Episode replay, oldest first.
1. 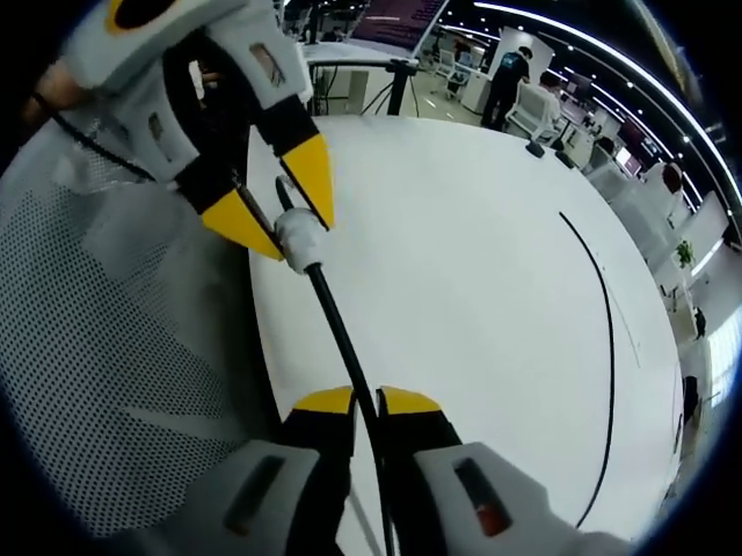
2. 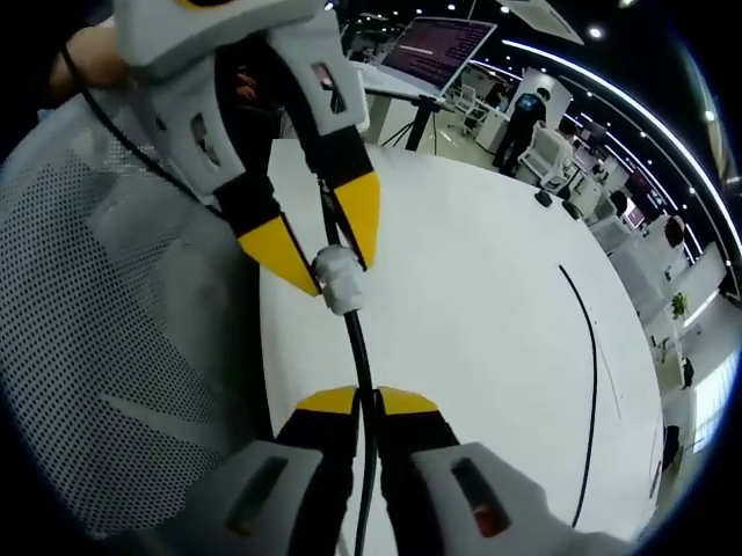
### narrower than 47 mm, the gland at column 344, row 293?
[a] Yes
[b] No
[a] Yes

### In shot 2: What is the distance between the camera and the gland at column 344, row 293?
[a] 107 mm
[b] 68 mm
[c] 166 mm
[a] 107 mm

